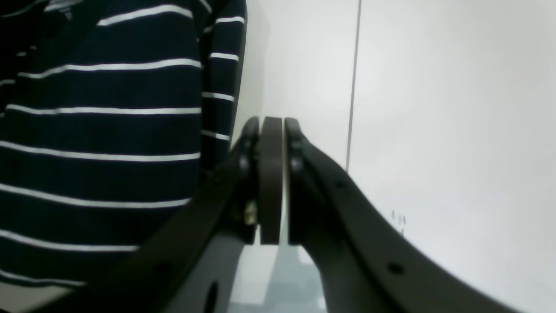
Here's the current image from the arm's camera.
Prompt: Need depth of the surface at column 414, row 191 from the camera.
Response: 7.1 inches

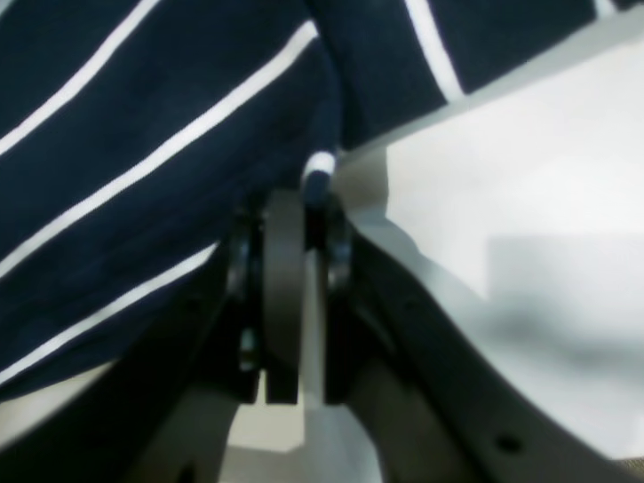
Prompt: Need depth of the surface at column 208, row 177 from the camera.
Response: 5.2 inches

